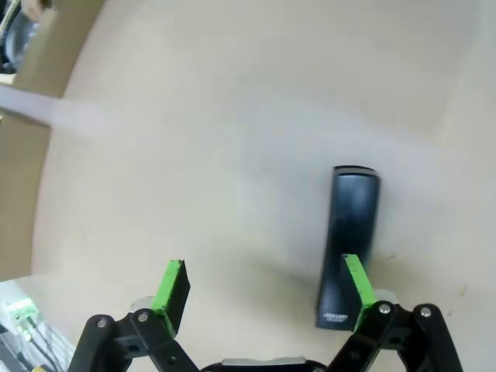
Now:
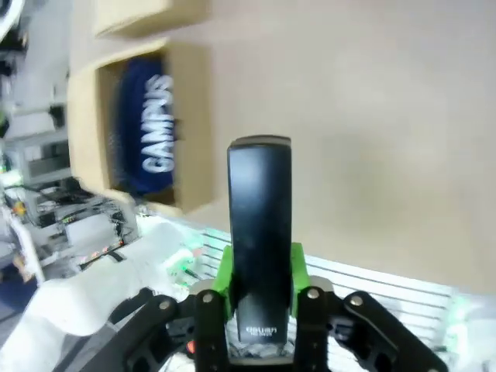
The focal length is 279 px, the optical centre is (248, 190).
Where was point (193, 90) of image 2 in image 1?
[16, 170]
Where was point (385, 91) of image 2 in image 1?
[162, 239]
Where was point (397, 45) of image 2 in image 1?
[189, 186]
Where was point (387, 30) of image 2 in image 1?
[185, 164]
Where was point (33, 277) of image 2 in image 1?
out of view
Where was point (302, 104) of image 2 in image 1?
[91, 221]
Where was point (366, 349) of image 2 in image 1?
on the gripper
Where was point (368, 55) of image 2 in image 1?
[155, 190]
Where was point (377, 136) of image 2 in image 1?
[146, 283]
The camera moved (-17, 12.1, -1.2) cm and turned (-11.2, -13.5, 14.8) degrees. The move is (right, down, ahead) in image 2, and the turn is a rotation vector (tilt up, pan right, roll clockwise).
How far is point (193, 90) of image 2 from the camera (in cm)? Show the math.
In image 1: (16, 170)
Lens distortion: too large to triangulate
Depth: about 36.0 cm
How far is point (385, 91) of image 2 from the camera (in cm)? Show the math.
In image 1: (162, 239)
Lens distortion: too large to triangulate
Depth: about 28.1 cm
